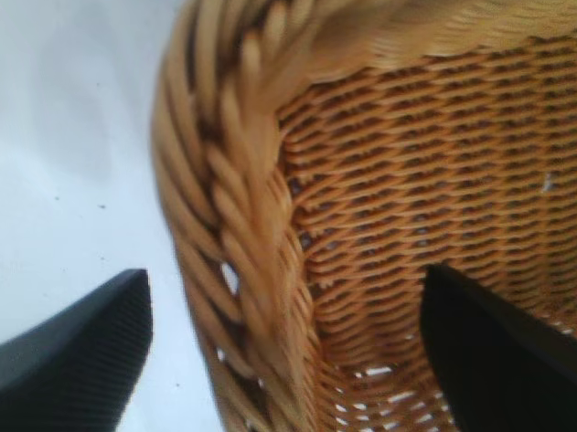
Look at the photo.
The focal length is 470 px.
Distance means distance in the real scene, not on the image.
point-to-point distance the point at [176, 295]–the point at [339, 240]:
2.5 inches
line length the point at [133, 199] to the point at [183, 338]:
2.3 inches
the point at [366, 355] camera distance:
7.7 inches
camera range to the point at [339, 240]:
7.0 inches
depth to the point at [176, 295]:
7.0 inches
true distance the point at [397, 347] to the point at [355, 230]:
2.2 inches
